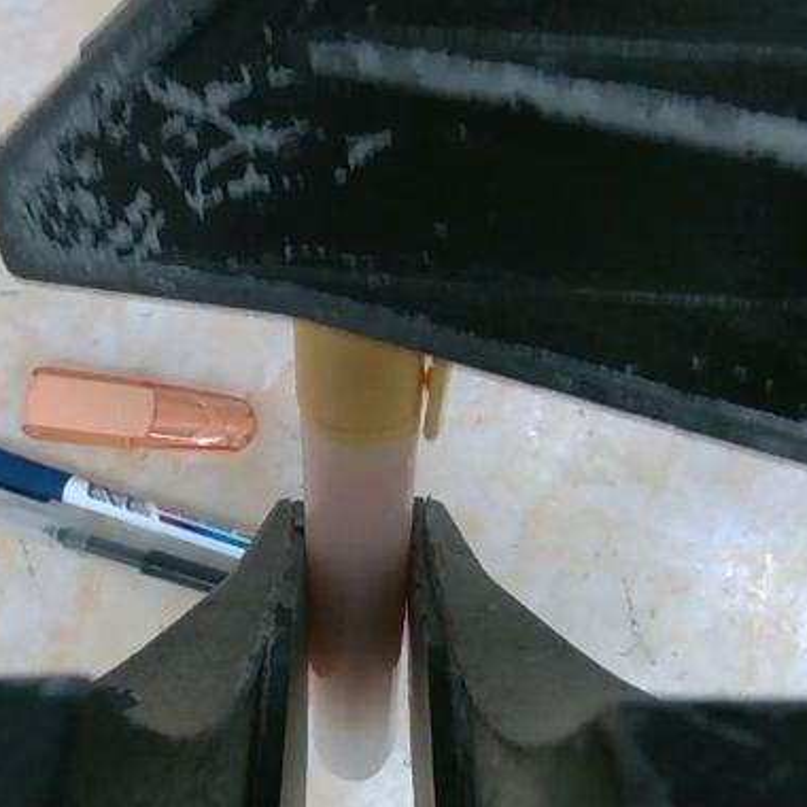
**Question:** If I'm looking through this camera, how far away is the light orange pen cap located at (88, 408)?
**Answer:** About 0.332 m from the camera.

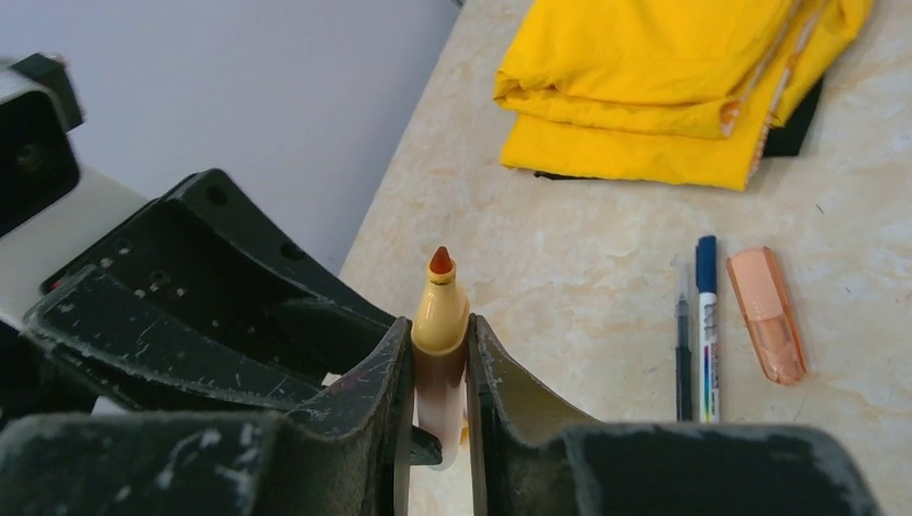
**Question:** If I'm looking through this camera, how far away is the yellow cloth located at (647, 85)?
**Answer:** About 0.371 m from the camera.

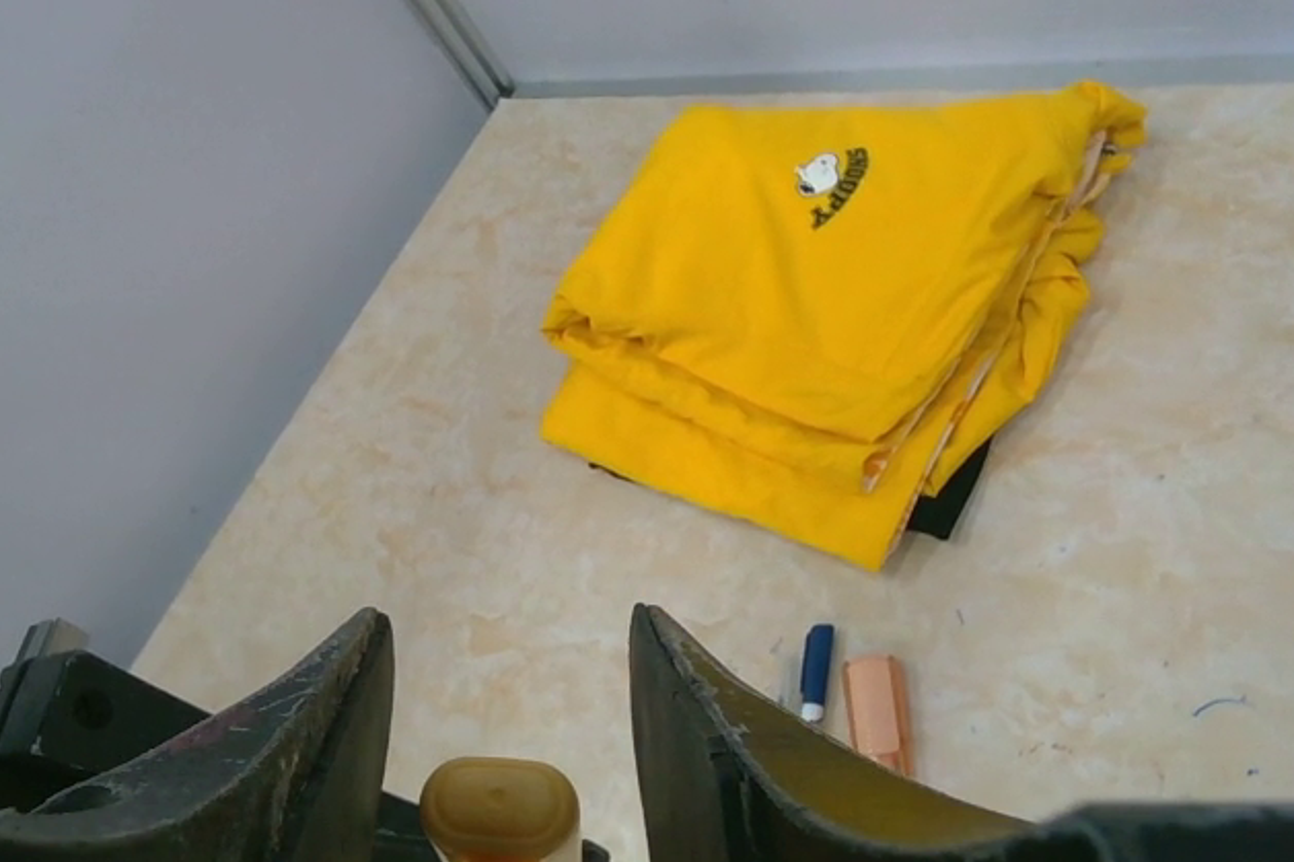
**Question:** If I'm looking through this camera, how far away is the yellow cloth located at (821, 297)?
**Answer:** About 0.505 m from the camera.

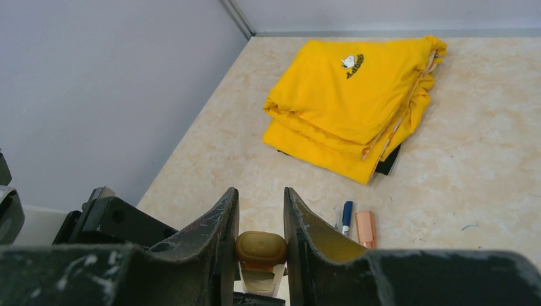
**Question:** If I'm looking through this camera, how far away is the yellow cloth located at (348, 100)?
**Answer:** About 0.509 m from the camera.

